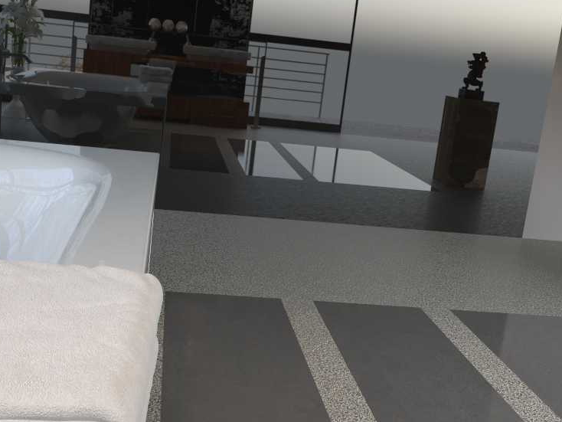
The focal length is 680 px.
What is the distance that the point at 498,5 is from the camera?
366 cm

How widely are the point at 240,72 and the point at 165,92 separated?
1.34ft

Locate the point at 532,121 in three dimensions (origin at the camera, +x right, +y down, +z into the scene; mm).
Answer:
(1405, -503, 3854)

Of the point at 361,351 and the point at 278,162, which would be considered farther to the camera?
the point at 278,162

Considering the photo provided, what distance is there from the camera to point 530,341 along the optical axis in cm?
247

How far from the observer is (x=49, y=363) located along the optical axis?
0.57 meters

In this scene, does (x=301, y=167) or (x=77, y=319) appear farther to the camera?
(x=301, y=167)

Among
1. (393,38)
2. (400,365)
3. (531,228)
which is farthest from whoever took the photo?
(531,228)

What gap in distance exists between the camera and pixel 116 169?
2.03m

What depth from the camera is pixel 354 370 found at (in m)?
2.07

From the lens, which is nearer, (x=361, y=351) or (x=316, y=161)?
(x=361, y=351)

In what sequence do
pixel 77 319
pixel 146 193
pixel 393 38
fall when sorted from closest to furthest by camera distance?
pixel 77 319 → pixel 146 193 → pixel 393 38

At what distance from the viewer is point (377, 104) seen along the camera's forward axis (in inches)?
145

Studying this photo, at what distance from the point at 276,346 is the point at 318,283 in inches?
26.2

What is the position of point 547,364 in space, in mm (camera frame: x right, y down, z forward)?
(871, 499, 2305)

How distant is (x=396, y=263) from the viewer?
3.21 m

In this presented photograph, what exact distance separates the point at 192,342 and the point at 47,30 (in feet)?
6.61

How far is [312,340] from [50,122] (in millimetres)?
1979

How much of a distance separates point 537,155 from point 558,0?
0.86m

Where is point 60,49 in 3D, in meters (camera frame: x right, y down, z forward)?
(-1.12, -0.82, 3.37)

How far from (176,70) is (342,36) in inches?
35.3

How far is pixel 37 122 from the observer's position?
3438mm

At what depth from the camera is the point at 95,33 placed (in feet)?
11.1
